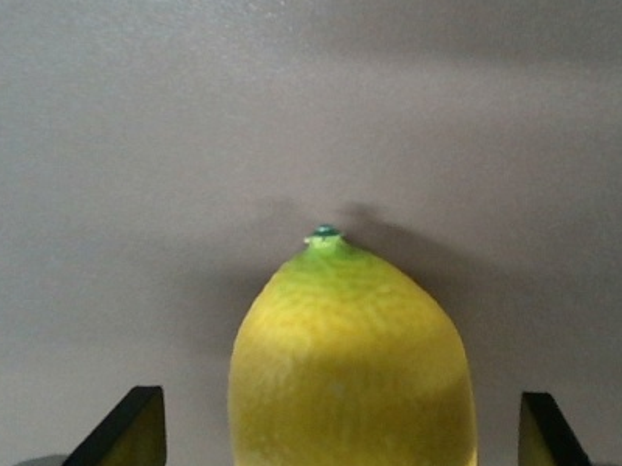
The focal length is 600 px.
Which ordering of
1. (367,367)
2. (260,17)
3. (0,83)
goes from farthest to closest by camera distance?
(0,83) → (260,17) → (367,367)

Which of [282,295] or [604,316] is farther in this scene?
[604,316]

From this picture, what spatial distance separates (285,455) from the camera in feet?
0.432

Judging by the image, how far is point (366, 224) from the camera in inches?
6.58

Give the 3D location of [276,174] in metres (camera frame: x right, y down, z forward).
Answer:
(-0.009, -0.016, 0.166)

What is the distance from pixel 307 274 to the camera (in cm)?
14.5

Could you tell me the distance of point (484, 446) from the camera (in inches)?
7.49

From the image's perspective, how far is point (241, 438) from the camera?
5.60 inches

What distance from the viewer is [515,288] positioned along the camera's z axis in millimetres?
166

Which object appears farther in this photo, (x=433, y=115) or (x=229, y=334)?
(x=229, y=334)

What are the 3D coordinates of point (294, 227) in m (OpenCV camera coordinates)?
(-0.004, -0.002, 0.172)

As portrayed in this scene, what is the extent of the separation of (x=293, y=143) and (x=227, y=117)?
1.9 centimetres

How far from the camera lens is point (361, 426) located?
0.127m

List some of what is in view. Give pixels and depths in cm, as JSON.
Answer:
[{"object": "lemon", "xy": [349, 390], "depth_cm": 12.8}]

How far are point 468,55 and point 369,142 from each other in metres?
0.034

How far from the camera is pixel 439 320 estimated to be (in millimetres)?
143

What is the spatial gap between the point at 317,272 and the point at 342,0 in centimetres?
6.7

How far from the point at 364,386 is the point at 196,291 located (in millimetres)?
75
